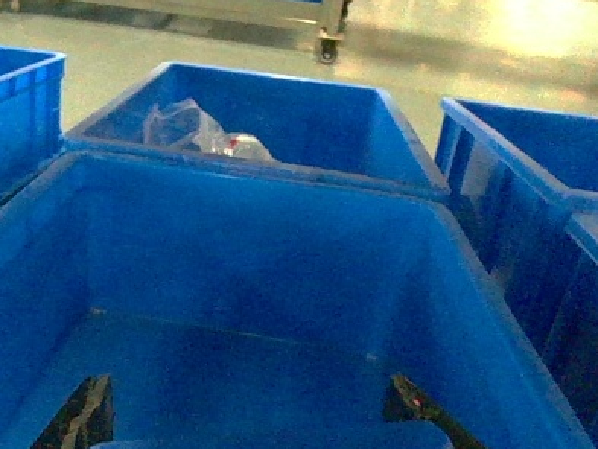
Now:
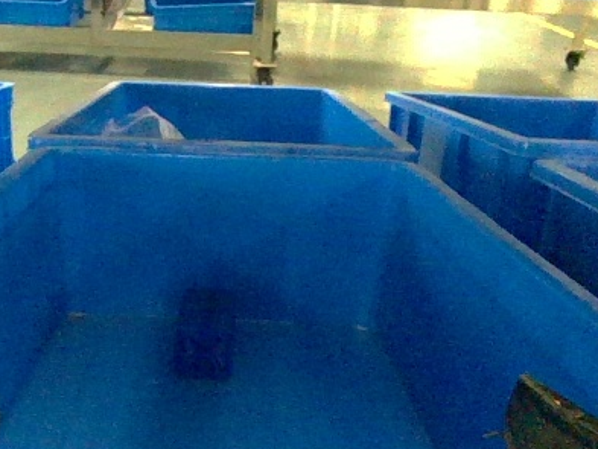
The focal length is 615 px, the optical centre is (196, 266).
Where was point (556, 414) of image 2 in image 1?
on the gripper
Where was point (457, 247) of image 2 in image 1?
[463, 314]
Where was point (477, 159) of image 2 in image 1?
[517, 197]
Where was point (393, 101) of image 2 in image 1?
[447, 109]
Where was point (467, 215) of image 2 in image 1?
[478, 285]
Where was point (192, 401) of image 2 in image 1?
[192, 418]
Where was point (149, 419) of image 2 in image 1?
[148, 432]
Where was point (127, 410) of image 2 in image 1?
[128, 420]
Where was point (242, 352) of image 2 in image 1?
[249, 371]
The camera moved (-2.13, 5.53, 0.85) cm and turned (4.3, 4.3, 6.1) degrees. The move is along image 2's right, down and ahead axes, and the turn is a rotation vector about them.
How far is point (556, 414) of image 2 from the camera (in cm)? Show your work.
Match in image 1: it moves with the camera, so can't triangulate
Estimated depth ≈ 8.8 cm
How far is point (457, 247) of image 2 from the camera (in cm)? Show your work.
Match in image 1: (463, 314)
Lens distortion: small
Without the rotation = (463, 314) rotated by (-4.3, -4.3, -6.1) degrees = (417, 333)
Parallax in y = 333 - 247 = 86 px
Pixels from centre = 333 - 266 = 67 px
Depth = (focal length × move down - pixels from centre × move ahead) / parallax = (615 × 5.53 - 67 × 0.85) / 86 = (3400.95 - 56.95) / 86 = 3344 / 86 = 38.9 cm
